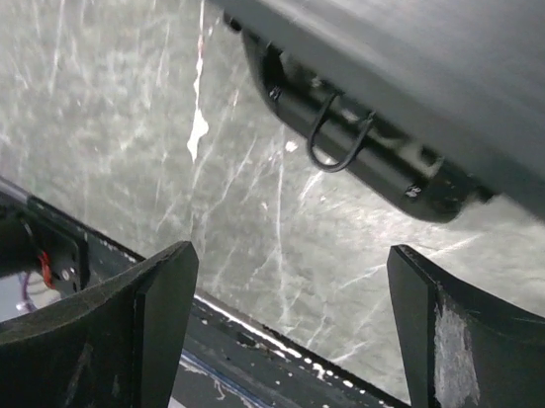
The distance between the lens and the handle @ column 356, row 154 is 21 centimeters.
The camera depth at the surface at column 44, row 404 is 7 centimeters.
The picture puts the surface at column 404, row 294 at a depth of 12 centimeters.
